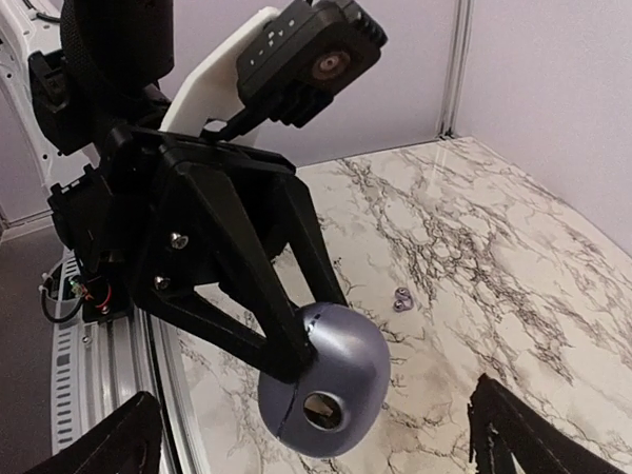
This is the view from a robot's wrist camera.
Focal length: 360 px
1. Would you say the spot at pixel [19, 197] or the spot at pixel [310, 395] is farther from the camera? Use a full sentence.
Between the spot at pixel [310, 395] and the spot at pixel [19, 197], the one that lies farther from the camera is the spot at pixel [19, 197].
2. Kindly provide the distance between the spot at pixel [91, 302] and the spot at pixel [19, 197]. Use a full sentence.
The vector from the spot at pixel [91, 302] to the spot at pixel [19, 197] has a length of 0.339 meters.
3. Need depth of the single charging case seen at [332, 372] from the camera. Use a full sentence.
Seen from the camera, the single charging case seen at [332, 372] lies at a depth of 0.111 meters.
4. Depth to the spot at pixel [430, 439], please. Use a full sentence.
Relative to the camera, the spot at pixel [430, 439] sits at a depth of 0.295 meters.
